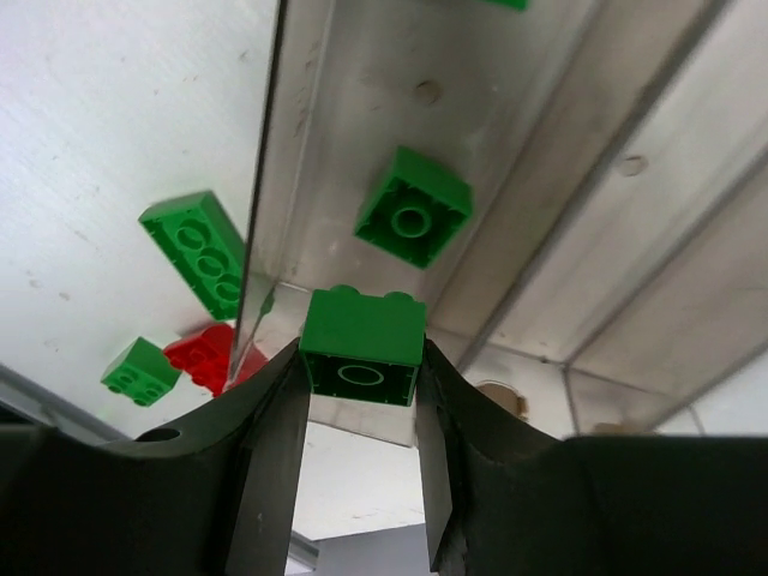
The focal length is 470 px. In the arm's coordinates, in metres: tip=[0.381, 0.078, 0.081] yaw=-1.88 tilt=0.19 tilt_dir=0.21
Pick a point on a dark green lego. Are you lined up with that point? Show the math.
Dark green lego: at (361, 345)
Where the gripper would land: (364, 347)
Offset right in the picture: about 0.001 m
Offset up in the picture: about 0.016 m
Picture right, in the arm's axes = (cos(yaw), sin(yaw)) = (cos(-1.88), sin(-1.88)) = (-0.304, -0.953)
Picture up, in the arm's axes = (-sin(yaw), cos(yaw)) = (0.953, -0.304)
Move = offset right * picture right + offset up * picture up = 0.001 * (-0.304, -0.953) + 0.016 * (0.953, -0.304) = (0.015, -0.006) m
Target = tip + move = (0.381, 0.078) + (0.015, -0.006) = (0.396, 0.072) m
Length of the move = sqrt(0.015^2 + (-0.006)^2) = 0.016 m
Lined up (within 0.02 m)? 0.016 < 0.02, so yes
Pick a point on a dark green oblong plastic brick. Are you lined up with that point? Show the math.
Dark green oblong plastic brick: at (190, 227)
Where the gripper would land: (364, 347)
Offset right in the picture: about -0.082 m
Offset up in the picture: about 0.001 m
Picture right, in the arm's axes = (cos(yaw), sin(yaw)) = (cos(-1.88), sin(-1.88)) = (-0.304, -0.953)
Picture up, in the arm's axes = (-sin(yaw), cos(yaw)) = (0.953, -0.304)
Move = offset right * picture right + offset up * picture up = -0.082 * (-0.304, -0.953) + 0.001 * (0.953, -0.304) = (0.026, 0.078) m
Target = tip + move = (0.381, 0.078) + (0.026, 0.078) = (0.407, 0.156) m
Length of the move = sqrt(0.026^2 + 0.078^2) = 0.082 m
Lined up (within 0.02 m)? 0.082 >= 0.02, so no
